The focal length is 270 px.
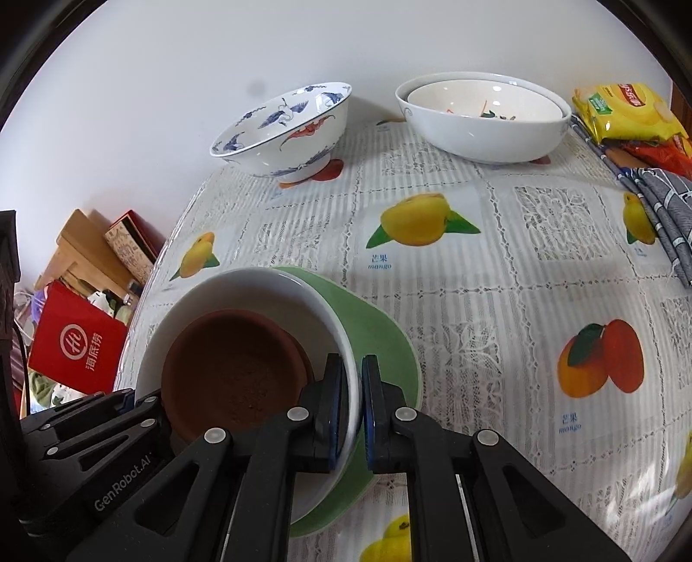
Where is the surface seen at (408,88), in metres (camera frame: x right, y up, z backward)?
(0.067, 0.244, -0.241)

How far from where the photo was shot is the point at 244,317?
11.7 cm

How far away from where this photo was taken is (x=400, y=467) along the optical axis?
6.5cm

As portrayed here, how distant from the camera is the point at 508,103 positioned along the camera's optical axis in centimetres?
22.9

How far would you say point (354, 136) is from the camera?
319 mm

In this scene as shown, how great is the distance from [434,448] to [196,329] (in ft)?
0.374

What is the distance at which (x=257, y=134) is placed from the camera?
306 mm

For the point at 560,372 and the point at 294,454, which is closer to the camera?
the point at 294,454

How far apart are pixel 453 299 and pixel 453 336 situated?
25 mm

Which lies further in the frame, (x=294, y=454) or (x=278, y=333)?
(x=278, y=333)

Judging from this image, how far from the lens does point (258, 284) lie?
0.423 feet

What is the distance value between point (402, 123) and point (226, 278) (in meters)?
0.321

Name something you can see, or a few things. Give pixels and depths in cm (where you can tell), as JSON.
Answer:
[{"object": "fruit-print cloth", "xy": [475, 276], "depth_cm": 16.7}, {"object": "green plate", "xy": [376, 333]}, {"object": "checked cloth", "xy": [661, 194]}]

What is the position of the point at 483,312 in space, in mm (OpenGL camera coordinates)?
(83, -11, -154)

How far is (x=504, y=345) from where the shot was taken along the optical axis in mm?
139

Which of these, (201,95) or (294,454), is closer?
(294,454)

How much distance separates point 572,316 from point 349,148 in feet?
0.997

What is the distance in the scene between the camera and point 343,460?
7.5 cm
